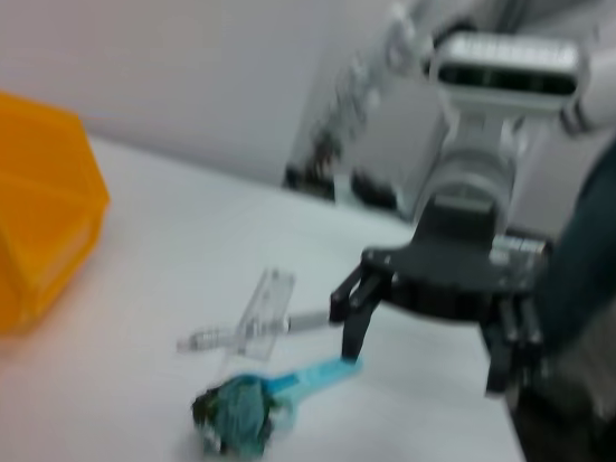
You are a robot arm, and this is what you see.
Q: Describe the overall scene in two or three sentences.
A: A white tabletop holds a few small items, including a pale pen-like stick, a clear flat strip, and a crumpled dark teal item beside something bright blue. An orange-yellow container sits at the left, and a white robot arm with a black gripper reaches in from the right. The picture is blurry, with a plain pale wall behind.
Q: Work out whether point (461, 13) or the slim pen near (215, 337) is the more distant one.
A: point (461, 13)
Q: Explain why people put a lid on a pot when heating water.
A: A lid traps heat and steam, so the water boils faster.
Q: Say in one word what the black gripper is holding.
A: Nothing
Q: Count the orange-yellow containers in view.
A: There is one orange-yellow container.
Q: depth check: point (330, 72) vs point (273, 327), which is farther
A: point (330, 72)
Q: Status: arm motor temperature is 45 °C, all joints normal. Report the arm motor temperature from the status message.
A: The arm motor temperature is 45 °C.
